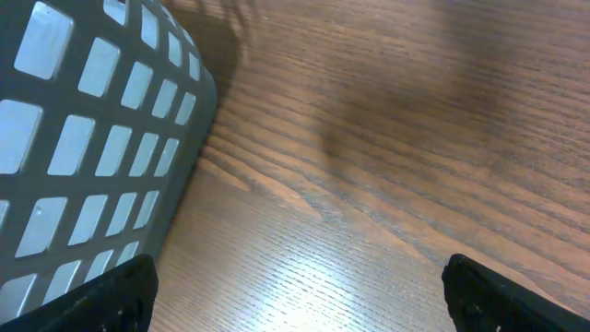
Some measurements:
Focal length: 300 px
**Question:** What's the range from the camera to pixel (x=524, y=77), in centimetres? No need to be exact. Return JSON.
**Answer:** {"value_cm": 19}

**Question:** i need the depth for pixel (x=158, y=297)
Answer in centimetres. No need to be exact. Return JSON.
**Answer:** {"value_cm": 24}

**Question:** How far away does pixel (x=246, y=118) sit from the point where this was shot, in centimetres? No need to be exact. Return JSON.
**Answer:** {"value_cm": 23}

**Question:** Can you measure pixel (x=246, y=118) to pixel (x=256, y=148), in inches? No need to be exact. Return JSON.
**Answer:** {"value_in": 1}

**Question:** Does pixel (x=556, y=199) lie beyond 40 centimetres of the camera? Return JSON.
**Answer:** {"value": false}

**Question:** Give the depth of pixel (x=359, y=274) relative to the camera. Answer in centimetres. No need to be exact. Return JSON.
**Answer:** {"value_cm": 20}

